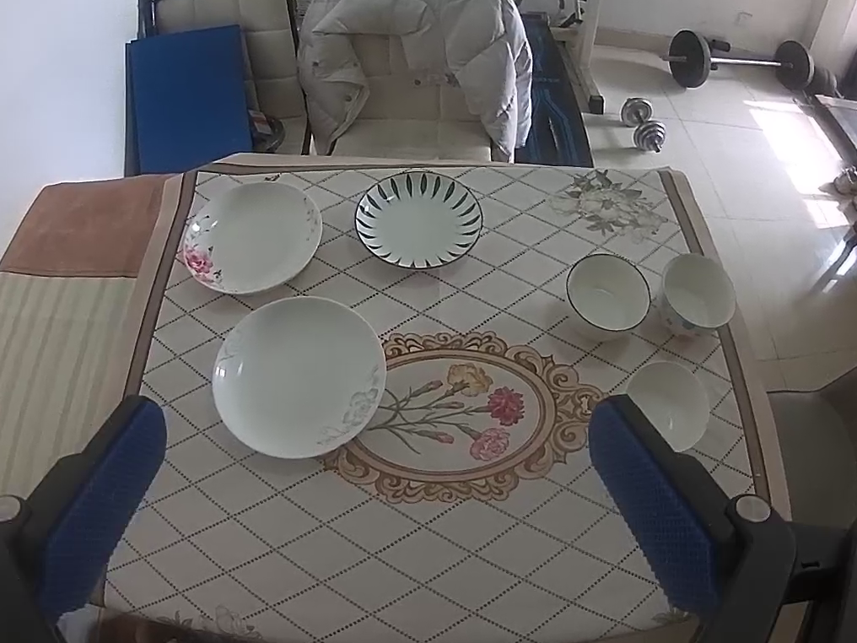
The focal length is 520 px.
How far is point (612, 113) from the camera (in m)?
1.98
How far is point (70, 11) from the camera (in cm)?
88.0
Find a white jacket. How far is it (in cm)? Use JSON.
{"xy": [453, 13], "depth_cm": 111.0}
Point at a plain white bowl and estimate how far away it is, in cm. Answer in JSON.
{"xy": [607, 292], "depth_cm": 64.6}
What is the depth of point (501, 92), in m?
1.19
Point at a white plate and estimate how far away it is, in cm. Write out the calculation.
Location: (298, 375)
Endpoints: (213, 399), (384, 356)
Size in pixels = sqrt((384 - 213)^2 + (399 - 356)^2) = 176 px
Actual size ≈ 21.3 cm
Distance = focal length * actual size / size in pixels = 520 * 21.3 / 176 = 62.9 cm
